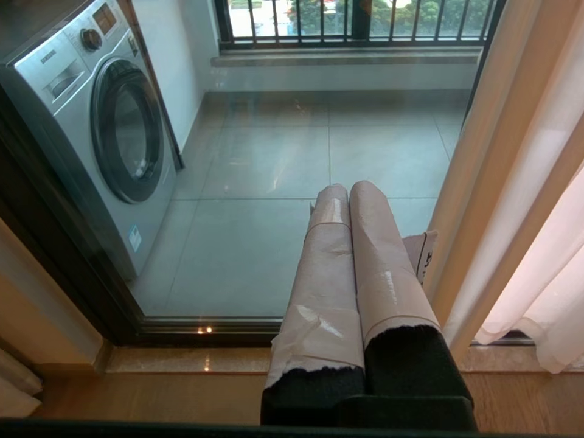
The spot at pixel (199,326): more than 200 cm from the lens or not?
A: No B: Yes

A

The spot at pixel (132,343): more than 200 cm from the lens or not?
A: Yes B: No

B

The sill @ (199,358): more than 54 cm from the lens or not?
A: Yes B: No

A

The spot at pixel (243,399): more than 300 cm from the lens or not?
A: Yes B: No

B

